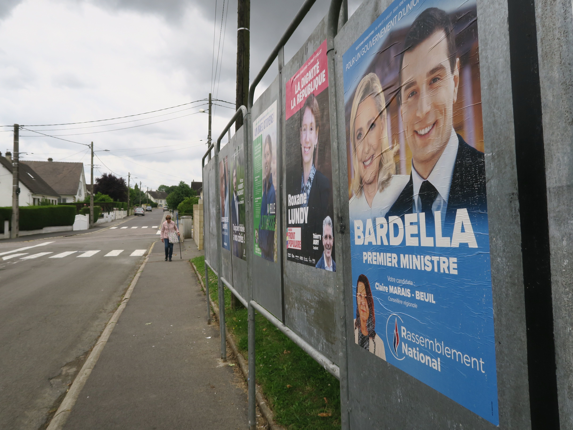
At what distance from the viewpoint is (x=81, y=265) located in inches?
551

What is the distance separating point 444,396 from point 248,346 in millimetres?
2425

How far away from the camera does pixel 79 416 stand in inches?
138

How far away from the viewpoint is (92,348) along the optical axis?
555 cm

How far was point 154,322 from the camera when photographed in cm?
672

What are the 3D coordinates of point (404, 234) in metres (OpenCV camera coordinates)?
(0.41, 0.07, 1.35)

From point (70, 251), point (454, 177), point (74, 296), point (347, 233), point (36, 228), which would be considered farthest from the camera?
point (36, 228)

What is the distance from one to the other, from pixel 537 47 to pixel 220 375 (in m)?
4.37

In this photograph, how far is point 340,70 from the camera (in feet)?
5.74

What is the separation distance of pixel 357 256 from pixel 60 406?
3655 millimetres

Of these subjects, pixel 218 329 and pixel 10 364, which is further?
pixel 218 329

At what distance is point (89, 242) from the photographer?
23.5 meters

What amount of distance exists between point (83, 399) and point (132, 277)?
8.24 metres

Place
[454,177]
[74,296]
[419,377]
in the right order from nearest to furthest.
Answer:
1. [454,177]
2. [419,377]
3. [74,296]

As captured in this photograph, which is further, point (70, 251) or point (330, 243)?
point (70, 251)

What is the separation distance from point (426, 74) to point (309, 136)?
43.5 inches

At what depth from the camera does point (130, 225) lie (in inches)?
1753

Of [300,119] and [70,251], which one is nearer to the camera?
[300,119]

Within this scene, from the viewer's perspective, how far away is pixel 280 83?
106 inches

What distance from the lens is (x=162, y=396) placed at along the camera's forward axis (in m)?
3.89

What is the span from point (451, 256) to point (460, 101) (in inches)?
17.4

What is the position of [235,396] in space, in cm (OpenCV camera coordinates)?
(-51, 181, 390)

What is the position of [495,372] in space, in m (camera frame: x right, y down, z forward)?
(0.55, 0.42, 1.04)
